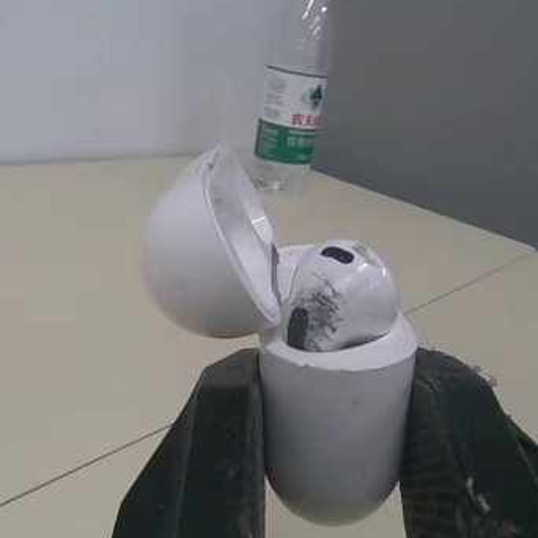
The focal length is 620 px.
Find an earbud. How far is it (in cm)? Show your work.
Position in the image: (342, 307)
Endpoints: (341, 241), (341, 350)
Span in pixels = 350 - 241 = 109 px
Real span ≈ 1.4 cm
Distance from the camera = focal length * real span / span in pixels = 620 * 1.4 / 109 = 8.0 cm
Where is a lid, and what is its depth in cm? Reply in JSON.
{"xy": [208, 261], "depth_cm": 7.2}
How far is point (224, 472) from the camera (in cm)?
6.4
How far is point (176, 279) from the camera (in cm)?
7.4
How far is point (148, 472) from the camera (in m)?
0.067
